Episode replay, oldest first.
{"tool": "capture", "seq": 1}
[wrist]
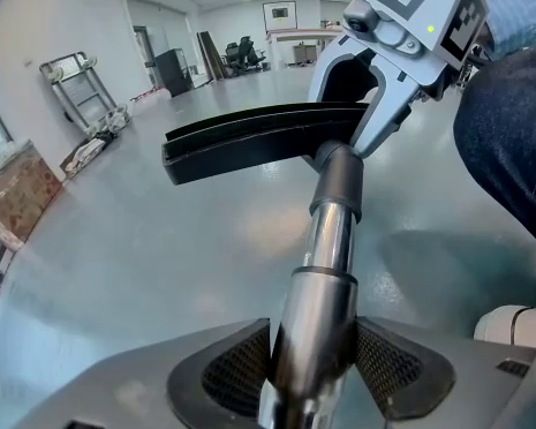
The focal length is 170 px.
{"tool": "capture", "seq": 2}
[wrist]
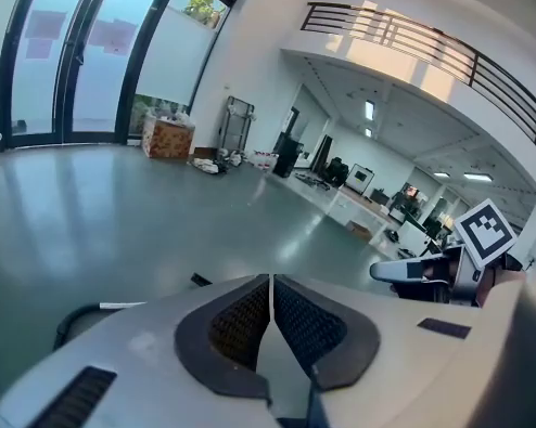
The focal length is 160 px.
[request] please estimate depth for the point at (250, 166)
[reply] 313.7 centimetres
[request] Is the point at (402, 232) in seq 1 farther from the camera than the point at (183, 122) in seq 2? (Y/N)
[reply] N
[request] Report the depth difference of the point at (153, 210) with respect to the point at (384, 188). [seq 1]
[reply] 8.9 centimetres
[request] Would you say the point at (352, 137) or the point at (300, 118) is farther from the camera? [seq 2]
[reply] the point at (352, 137)
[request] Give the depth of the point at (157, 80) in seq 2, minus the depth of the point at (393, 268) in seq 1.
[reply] 133.5 centimetres
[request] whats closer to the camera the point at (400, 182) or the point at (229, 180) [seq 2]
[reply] the point at (229, 180)
